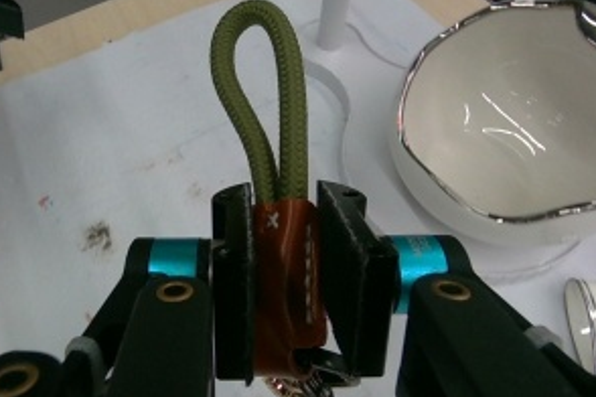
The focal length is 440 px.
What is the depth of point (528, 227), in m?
0.211
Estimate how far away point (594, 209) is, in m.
0.197
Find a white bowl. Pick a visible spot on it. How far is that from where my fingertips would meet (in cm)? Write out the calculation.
Where the fingertips would meet: at (273, 229), depth ≈ 11.2 cm
White bowl: at (530, 146), depth ≈ 27.9 cm
Ahead = object depth - fingertip depth = 27.9 - 11.2 = 16.7 cm
Right of the fingertips ≈ 17.7 cm
Down from the fingertips ≈ -4.3 cm
Distance = sqrt(ahead^2 + right^2 + down^2) = sqrt(16.7^2 + 17.7^2 + (-4.3)^2) = 24.7 cm
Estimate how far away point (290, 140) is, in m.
0.099
